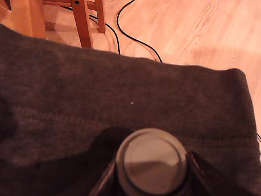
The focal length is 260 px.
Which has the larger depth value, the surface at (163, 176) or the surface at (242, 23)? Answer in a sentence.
The surface at (242, 23) sits farther back.
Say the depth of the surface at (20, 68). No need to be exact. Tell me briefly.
Depth: 174 mm.
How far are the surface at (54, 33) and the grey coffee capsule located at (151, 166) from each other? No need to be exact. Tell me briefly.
About 1155 mm.
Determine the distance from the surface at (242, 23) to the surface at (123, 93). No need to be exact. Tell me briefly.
About 1385 mm.
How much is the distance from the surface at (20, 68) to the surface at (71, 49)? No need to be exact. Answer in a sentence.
That's roughly 38 mm.
